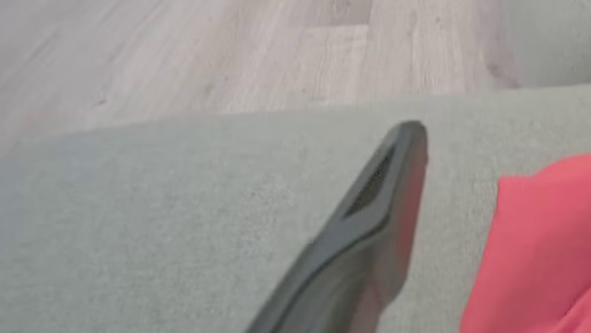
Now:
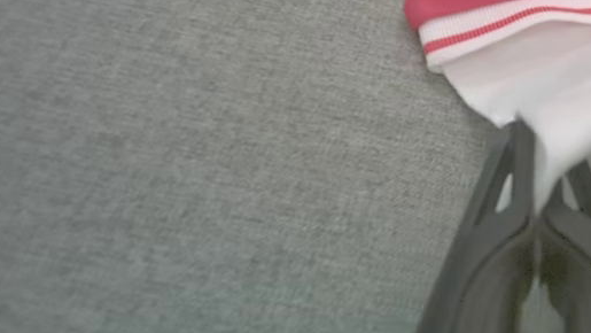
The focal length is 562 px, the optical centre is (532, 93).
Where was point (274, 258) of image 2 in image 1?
out of view
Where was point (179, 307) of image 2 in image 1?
out of view
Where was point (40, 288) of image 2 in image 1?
out of view
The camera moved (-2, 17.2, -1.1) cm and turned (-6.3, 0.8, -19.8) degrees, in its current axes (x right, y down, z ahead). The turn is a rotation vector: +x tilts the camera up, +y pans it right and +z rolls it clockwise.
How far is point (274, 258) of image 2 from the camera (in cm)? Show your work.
Match in image 1: out of view, so can't triangulate
Depth ~ 11.2 cm
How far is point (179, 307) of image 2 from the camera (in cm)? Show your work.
Match in image 1: out of view, so can't triangulate
Depth ~ 10.3 cm
